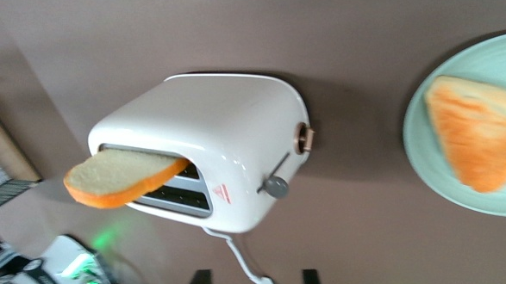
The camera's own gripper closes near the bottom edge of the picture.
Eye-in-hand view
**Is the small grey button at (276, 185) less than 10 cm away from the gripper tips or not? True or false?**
false

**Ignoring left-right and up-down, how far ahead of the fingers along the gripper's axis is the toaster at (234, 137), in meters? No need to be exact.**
0.16 m

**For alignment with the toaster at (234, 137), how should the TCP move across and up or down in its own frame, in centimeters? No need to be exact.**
left by 3 cm, up by 6 cm

